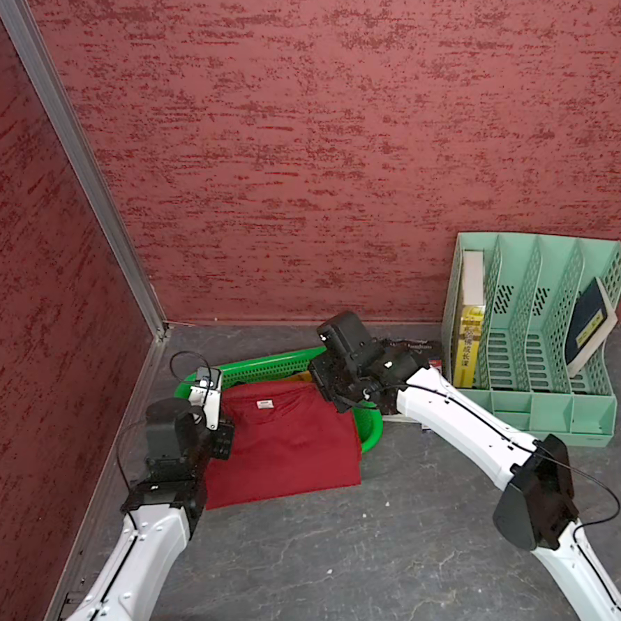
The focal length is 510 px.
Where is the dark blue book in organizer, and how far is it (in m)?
(592, 317), 1.048 m
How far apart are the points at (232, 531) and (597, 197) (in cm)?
94.5
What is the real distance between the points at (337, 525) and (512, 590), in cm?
31.9
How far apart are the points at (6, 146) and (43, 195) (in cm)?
10.0
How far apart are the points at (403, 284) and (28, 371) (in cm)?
74.9
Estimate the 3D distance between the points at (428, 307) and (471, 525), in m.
0.54
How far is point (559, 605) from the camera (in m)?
0.83
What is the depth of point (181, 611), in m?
0.82
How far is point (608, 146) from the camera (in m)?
0.92
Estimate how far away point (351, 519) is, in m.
0.92
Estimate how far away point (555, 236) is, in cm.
104.8
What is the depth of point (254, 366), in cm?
103.9
